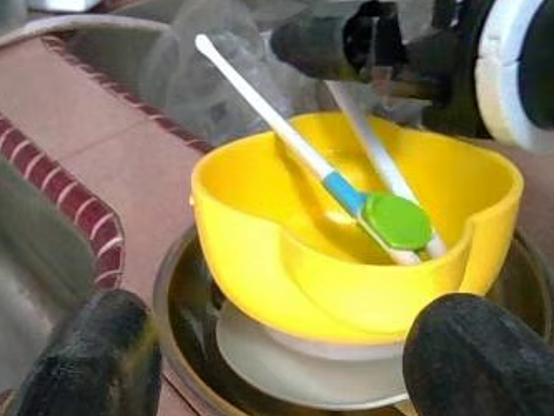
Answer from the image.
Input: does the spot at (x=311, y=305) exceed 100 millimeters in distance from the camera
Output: Yes.
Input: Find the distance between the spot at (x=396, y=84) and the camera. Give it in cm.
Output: That's 25.7 centimeters.
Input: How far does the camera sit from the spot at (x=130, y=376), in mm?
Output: Maybe 79 millimeters.
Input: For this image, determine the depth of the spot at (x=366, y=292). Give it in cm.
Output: It's 18.1 centimeters away.
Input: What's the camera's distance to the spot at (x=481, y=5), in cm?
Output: Close to 23.6 centimeters.
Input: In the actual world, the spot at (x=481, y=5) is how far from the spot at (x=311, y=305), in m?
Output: Straight line: 0.120 meters.
